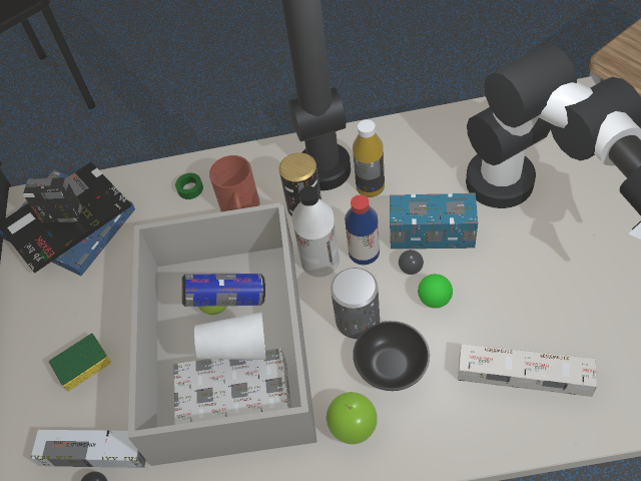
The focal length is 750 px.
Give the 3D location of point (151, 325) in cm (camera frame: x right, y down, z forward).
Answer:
(-28.5, 14.3, 125.6)

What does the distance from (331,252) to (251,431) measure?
0.34m

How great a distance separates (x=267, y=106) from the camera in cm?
253.5

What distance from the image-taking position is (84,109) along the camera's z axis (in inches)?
103.08

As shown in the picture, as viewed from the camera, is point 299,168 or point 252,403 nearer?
point 252,403

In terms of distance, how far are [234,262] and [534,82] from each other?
590mm

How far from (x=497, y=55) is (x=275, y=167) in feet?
4.49

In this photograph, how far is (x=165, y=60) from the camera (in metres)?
2.73

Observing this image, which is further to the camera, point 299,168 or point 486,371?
point 299,168

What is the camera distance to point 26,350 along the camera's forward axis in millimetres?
1295

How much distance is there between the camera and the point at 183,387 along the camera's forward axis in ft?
3.79

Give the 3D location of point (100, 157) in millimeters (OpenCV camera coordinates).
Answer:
(-733, -276, 2475)

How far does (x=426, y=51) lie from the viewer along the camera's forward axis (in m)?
2.61

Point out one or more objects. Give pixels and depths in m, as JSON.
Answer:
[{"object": "box", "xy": [528, 370], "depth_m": 1.151}, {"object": "bottle", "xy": [315, 233], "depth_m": 1.220}, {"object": "bowl", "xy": [391, 356], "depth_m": 1.221}]

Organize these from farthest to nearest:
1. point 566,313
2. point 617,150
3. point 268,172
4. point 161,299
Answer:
point 268,172
point 161,299
point 566,313
point 617,150

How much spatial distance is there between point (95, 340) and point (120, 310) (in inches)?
3.32

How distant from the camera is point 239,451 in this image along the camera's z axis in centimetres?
114.7

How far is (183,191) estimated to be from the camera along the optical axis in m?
1.45
